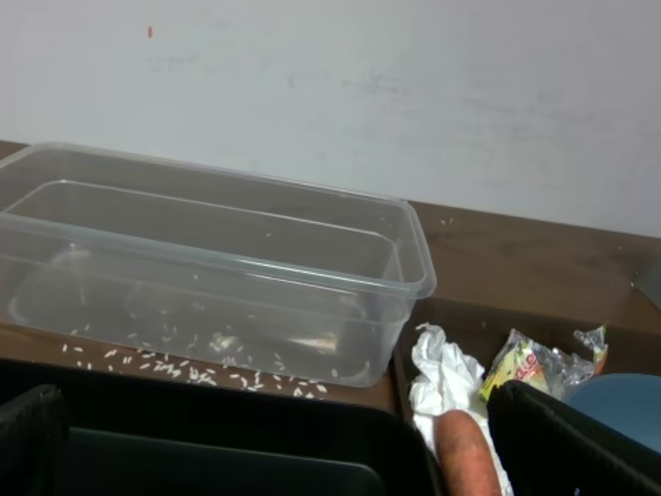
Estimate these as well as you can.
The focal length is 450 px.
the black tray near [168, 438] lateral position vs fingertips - left 65 mm
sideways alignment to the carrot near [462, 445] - right 104 mm
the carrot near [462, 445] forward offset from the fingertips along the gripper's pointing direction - 108 mm
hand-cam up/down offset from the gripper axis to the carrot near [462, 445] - down 141 mm
